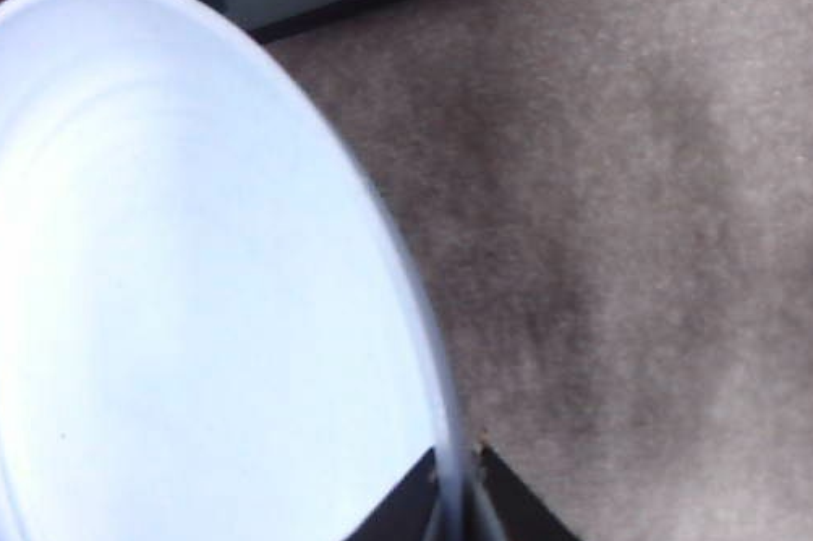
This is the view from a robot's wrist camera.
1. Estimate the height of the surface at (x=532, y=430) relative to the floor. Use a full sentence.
Measured up from the floor, the surface at (x=532, y=430) is at 0 millimeters.
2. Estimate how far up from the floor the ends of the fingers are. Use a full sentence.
The tool tip's height over the floor is 77 millimeters.
